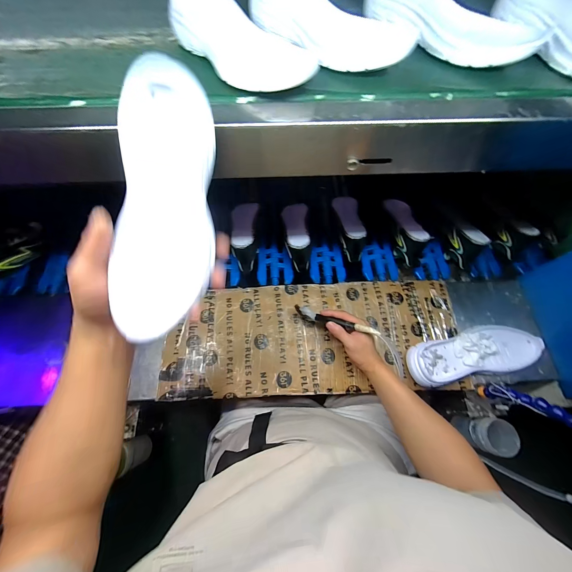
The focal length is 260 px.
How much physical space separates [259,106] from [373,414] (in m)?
0.614

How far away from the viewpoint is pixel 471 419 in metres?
0.588

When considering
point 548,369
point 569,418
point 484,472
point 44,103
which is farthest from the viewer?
point 548,369

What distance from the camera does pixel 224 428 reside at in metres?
0.541

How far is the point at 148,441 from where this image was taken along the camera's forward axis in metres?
0.625

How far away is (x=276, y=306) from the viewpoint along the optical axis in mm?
599

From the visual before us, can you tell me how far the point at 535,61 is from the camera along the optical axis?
34.4 centimetres

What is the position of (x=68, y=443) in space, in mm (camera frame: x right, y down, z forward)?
(-227, 165, 267)

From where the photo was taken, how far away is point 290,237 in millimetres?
628

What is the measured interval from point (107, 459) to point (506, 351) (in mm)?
736

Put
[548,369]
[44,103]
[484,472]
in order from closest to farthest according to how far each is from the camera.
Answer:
[44,103], [484,472], [548,369]

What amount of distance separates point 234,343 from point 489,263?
2.296 ft

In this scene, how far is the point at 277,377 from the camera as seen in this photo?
54.1 centimetres

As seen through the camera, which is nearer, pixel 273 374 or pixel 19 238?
pixel 273 374

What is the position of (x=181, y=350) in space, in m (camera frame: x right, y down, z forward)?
(-0.229, 0.141, 0.561)

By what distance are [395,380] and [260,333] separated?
286 mm

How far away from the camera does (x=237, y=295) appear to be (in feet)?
1.999

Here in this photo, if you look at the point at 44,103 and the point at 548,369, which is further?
the point at 548,369

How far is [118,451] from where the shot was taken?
12.07 inches

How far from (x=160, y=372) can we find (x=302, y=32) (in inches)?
24.78

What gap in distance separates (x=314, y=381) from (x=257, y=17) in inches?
23.85

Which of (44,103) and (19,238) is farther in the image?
(19,238)

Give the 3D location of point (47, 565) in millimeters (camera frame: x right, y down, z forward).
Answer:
(-216, 253, 232)
